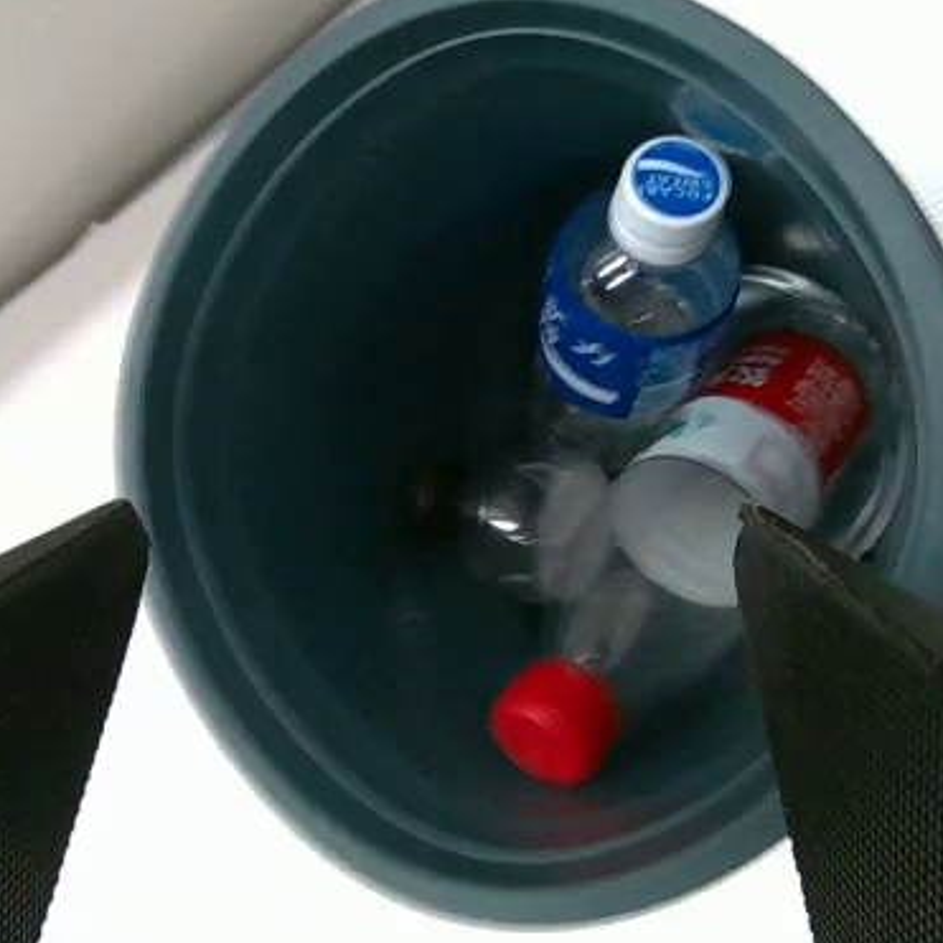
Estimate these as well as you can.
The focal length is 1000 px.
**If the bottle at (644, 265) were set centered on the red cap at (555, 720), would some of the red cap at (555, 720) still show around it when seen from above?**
No

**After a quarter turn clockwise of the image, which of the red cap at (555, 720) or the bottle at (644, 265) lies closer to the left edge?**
The red cap

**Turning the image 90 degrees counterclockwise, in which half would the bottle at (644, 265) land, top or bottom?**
Top

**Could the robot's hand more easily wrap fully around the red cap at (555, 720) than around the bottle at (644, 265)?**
Yes

